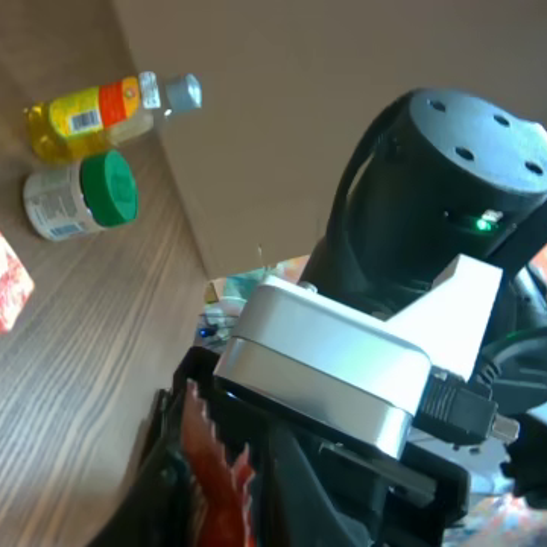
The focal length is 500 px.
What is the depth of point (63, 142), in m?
0.463
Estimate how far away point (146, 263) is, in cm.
68.2
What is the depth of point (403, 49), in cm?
74.8
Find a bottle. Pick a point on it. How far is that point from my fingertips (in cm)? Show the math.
Where the fingertips would meet: pixel (222, 449), depth ~ 9.5 cm
Bottle: pixel (79, 123), depth ~ 45.3 cm
Forward = object depth - fingertip depth = 45.3 - 9.5 = 35.8 cm
Right of the fingertips ~ -13.5 cm
Down from the fingertips ~ -17.3 cm
Total distance = sqrt(forward**2 + right**2 + down**2) = sqrt(35.8**2 + (-13.5)**2 + (-17.3)**2) = 42.0 cm
